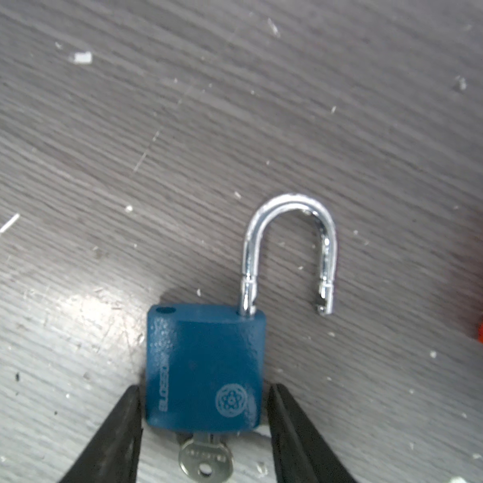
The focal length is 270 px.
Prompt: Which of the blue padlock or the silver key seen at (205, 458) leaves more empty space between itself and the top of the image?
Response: the silver key

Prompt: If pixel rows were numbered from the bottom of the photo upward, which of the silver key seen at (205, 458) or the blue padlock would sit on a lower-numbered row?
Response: the silver key

